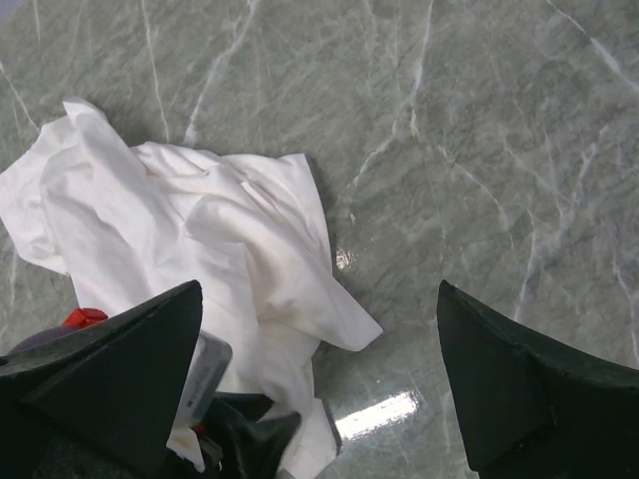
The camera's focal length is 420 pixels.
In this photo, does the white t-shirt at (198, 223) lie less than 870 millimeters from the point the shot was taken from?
yep
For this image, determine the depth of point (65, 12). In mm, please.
475 millimeters
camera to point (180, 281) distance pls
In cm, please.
34.5 centimeters
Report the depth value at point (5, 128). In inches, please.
19.7 inches
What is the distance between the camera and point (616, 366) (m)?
0.076 meters
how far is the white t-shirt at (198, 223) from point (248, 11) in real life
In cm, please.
21.1 centimeters
